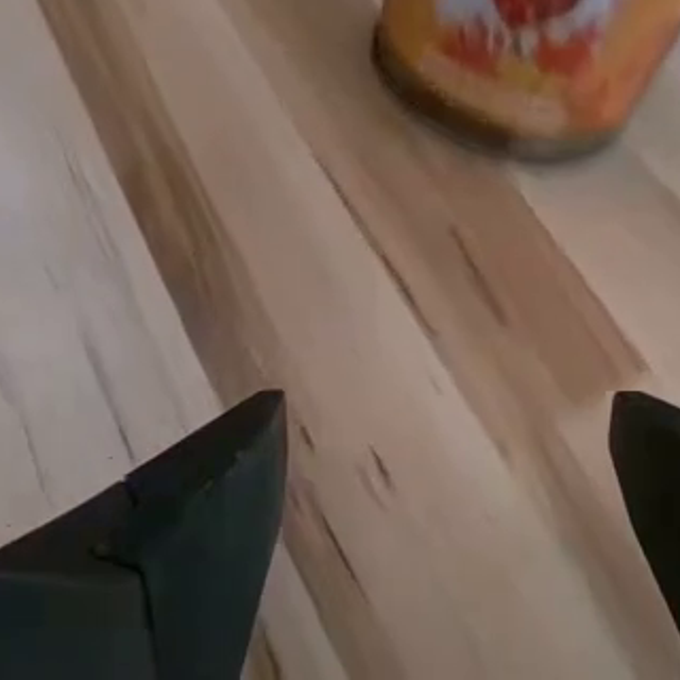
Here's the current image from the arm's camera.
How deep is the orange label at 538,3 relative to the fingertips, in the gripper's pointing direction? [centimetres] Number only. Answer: 5.7
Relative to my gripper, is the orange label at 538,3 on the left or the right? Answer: right
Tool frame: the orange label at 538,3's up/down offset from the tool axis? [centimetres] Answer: up 6.3
